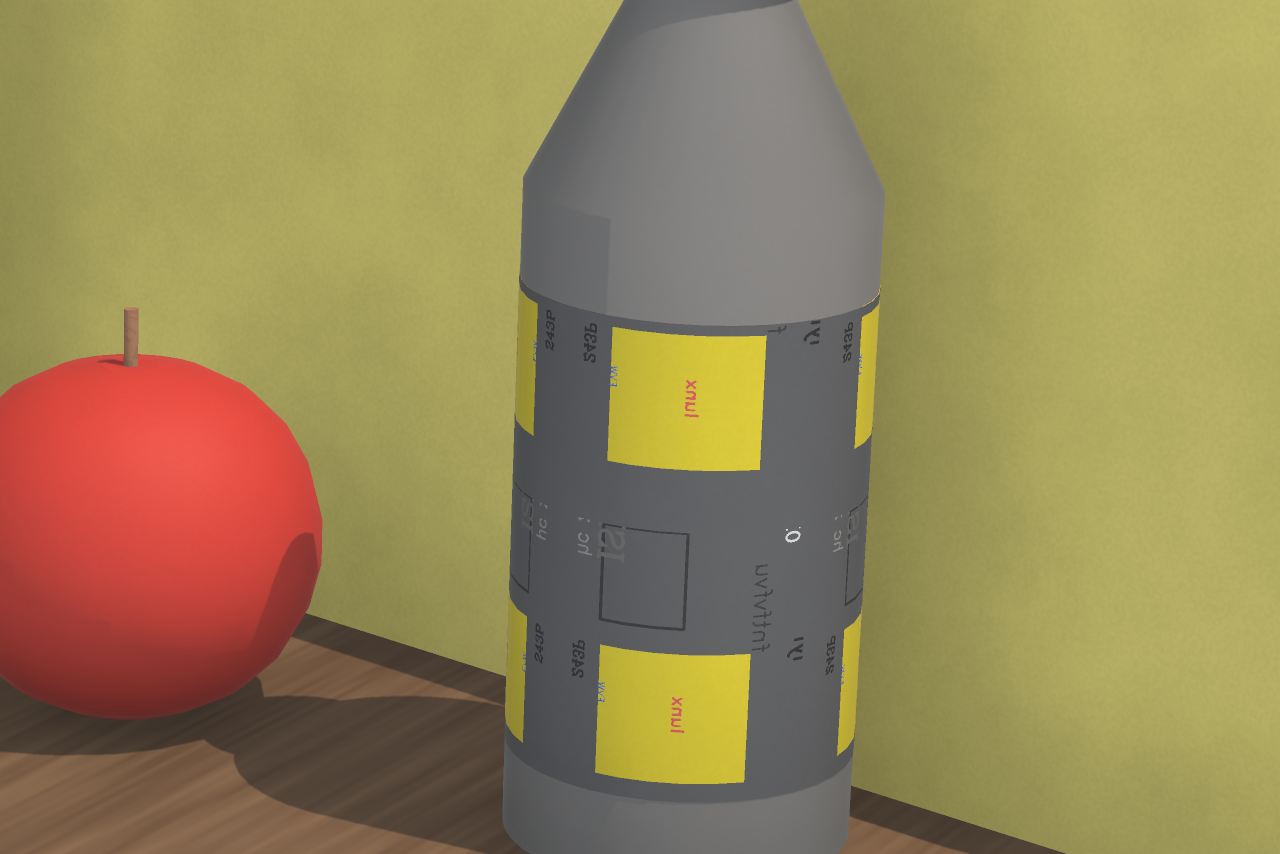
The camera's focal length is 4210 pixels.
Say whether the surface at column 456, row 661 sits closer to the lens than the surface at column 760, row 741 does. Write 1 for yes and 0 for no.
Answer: 0
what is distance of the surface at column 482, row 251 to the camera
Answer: 755 millimetres
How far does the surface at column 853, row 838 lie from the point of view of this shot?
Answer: 702 millimetres
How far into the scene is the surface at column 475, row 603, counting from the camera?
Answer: 773 millimetres
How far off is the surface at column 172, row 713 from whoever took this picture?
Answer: 736 millimetres
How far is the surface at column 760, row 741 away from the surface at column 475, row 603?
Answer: 112 millimetres
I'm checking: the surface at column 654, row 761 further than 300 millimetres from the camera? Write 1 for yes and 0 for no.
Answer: 1
